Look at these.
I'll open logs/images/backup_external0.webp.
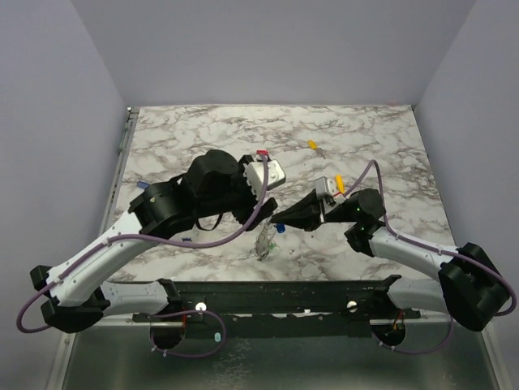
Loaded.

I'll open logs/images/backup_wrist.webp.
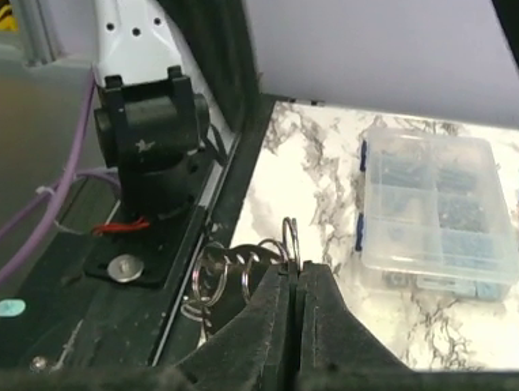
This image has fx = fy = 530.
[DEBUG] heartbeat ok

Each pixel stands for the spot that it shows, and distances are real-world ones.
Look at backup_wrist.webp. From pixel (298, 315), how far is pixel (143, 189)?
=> About 40.6 cm.
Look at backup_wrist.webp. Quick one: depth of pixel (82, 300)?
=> About 45.1 cm.
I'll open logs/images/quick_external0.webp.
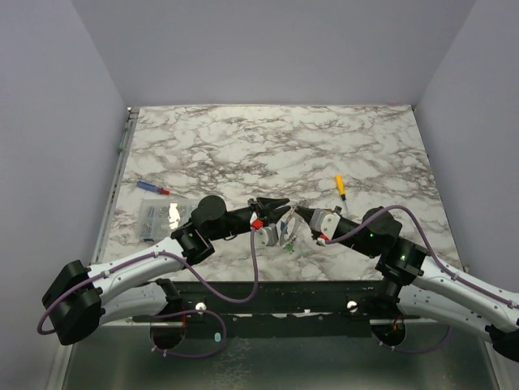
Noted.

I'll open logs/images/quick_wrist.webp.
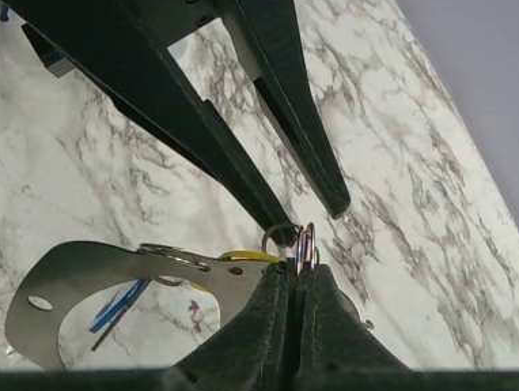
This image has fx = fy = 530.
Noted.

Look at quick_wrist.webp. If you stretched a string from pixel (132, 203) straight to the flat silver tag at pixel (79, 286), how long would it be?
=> About 24.3 cm.
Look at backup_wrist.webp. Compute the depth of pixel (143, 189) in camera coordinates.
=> About 49.4 cm.
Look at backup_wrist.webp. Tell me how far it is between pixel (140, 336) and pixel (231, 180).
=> About 20.5 cm.
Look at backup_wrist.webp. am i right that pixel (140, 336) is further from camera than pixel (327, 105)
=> No.
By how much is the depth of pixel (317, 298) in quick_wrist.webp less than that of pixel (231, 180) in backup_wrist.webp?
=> 46.4 cm.
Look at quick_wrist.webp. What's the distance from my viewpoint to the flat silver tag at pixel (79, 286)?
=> About 18.5 cm.
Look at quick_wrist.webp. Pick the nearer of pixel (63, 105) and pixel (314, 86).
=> Pixel (63, 105).
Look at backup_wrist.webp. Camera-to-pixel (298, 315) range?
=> About 10.5 cm.
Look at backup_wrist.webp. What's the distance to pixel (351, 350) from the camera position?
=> About 8.2 cm.
